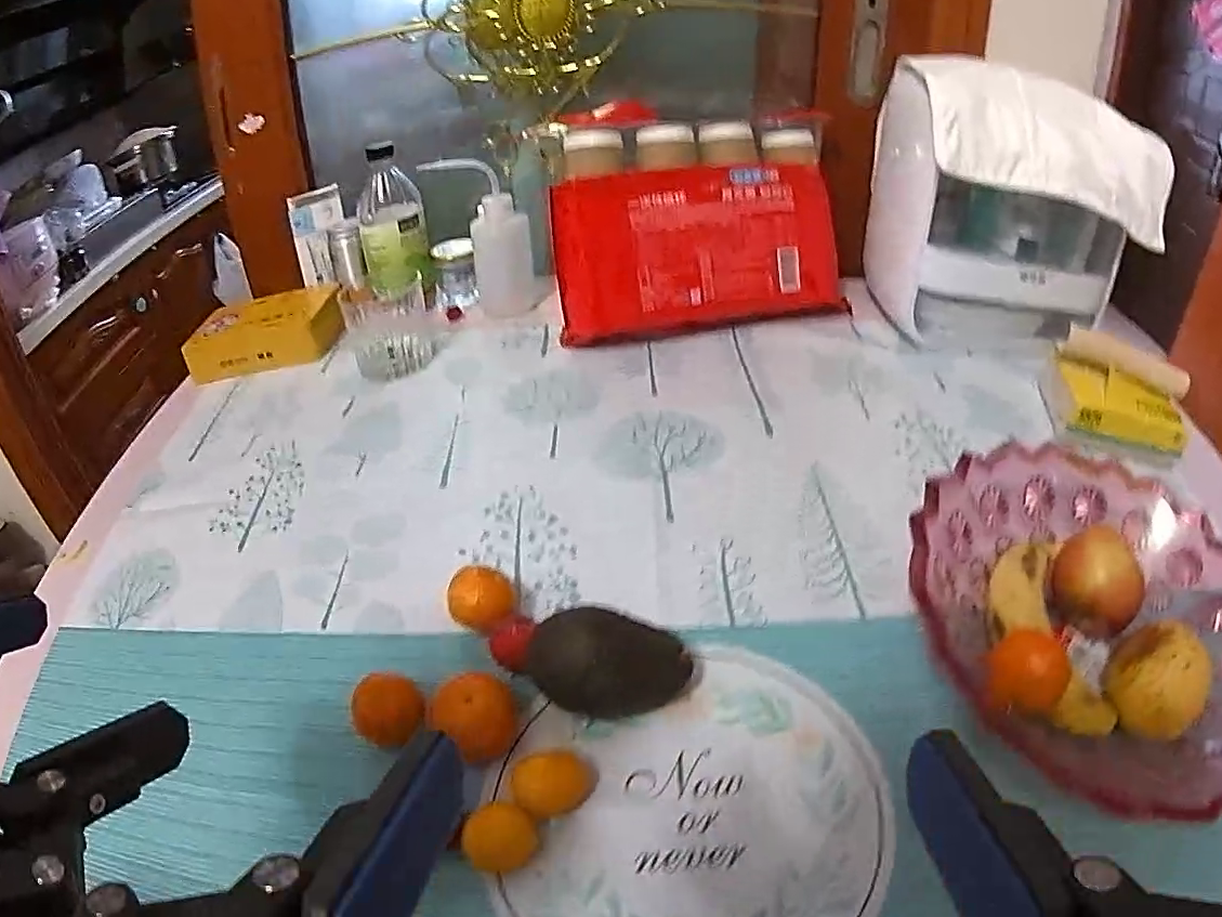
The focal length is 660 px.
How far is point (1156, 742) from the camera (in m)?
0.305
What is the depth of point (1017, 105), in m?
0.440
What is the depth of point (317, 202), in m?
0.614
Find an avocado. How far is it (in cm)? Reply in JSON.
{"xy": [613, 663], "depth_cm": 31.3}
